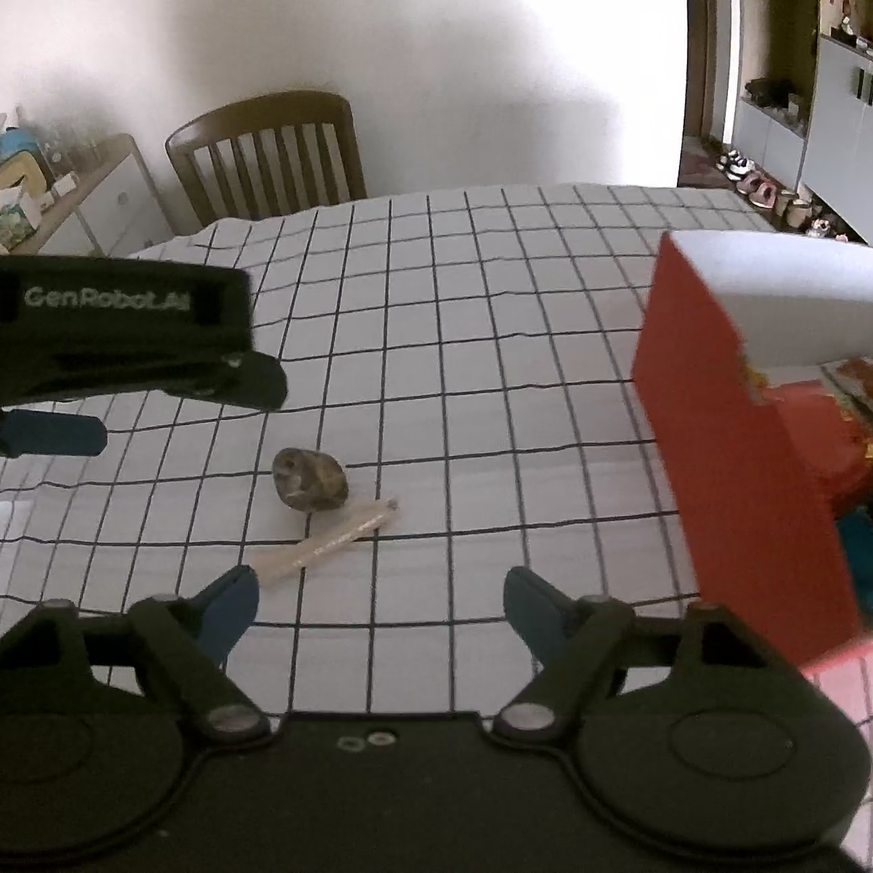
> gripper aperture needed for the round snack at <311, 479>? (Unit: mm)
approx. 39 mm
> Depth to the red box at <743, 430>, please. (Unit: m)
approx. 0.159 m
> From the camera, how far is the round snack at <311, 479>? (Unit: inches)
approx. 9.8 in
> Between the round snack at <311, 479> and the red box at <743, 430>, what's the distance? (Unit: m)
approx. 0.200 m
